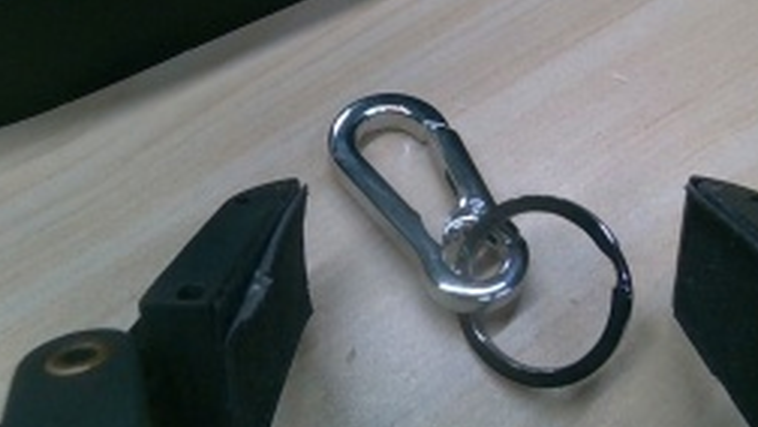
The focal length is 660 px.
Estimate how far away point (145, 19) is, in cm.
12.6
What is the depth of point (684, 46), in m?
0.146
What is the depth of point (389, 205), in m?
0.118
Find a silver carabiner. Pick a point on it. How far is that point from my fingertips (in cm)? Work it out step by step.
Where the fingertips would meet: at (486, 227), depth ~ 11.4 cm
Silver carabiner: at (464, 293), depth ~ 11.0 cm
Forward = object depth - fingertip depth = 11.0 - 11.4 = -0.4 cm
Right of the fingertips ~ -0.4 cm
Down from the fingertips ~ 1.1 cm
Straight-line distance = sqrt(forward**2 + right**2 + down**2) = sqrt((-0.4)**2 + (-0.4)**2 + 1.1**2) = 1.2 cm
